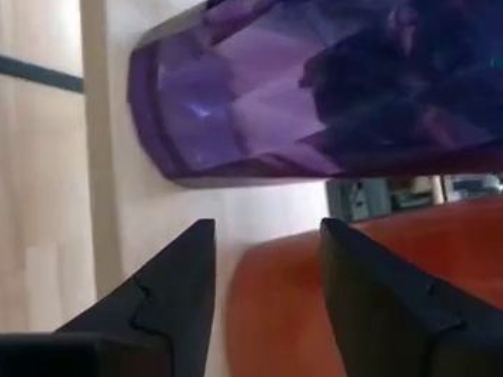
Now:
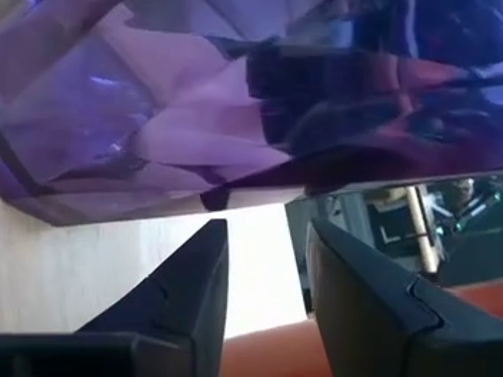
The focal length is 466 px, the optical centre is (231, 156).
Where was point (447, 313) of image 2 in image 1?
on the gripper
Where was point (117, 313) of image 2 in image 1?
on the gripper
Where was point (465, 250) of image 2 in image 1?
hidden
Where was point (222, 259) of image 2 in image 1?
on the gripper
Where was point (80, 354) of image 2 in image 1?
on the gripper
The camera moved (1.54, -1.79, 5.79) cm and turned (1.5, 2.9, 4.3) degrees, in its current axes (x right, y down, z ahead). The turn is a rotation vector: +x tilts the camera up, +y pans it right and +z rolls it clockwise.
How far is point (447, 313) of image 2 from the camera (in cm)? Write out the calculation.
Same point in image 1: it moves with the camera, so can't triangulate
Depth by eye ~ 6.3 cm
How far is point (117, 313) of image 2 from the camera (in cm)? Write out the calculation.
Same point in image 1: it moves with the camera, so can't triangulate
Depth by eye ~ 6.2 cm
